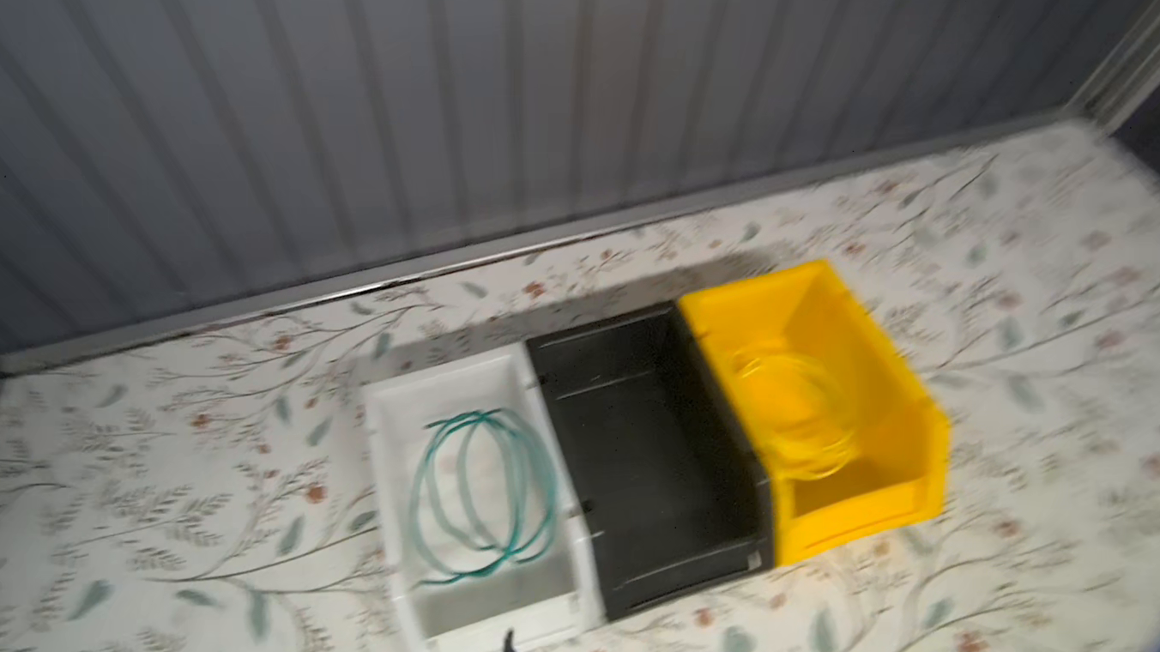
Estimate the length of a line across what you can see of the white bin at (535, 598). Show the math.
Actual size ≈ 12.2 cm
Edge pixels: (382, 535), (571, 484)
Size in the image = √((571 − 382)² + (535 − 484)²) = 196 px
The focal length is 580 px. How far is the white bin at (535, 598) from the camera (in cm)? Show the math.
Distance = focal length × actual size ÷ size in the image = 580 × 12.2 ÷ 196 = 36.1 cm
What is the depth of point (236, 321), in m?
0.549
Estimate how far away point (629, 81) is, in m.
0.496
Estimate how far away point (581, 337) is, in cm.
42.2
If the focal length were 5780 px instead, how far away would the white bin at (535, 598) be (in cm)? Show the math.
Distance = focal length × actual size ÷ size in the image = 5780 × 12.2 ÷ 196 = 359.8 cm
